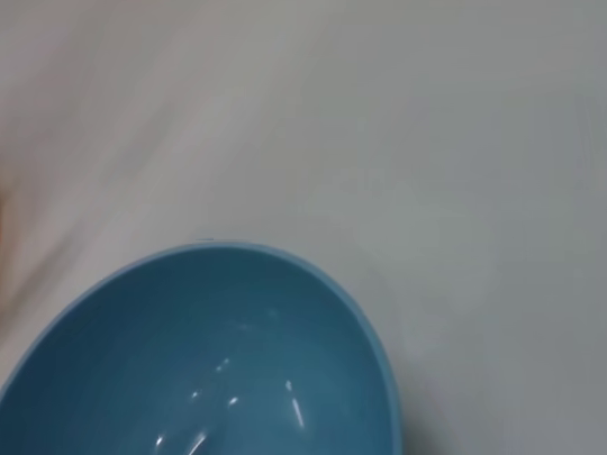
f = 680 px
Tell me the distance from the viewpoint to the bowl at (197, 391). Use metres. Tell me briefly. Answer null if you can't see it.
Estimated at 0.281 m.

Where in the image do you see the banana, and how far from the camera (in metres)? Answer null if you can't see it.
null

How much distance separates the camera from the surface at (24, 251)? Use metres. Tell me briefly.
Depth: 0.387 m.

Give me the depth of the surface at (374, 99). Use metres. Tell me briefly.
Somewhere near 0.367 m.

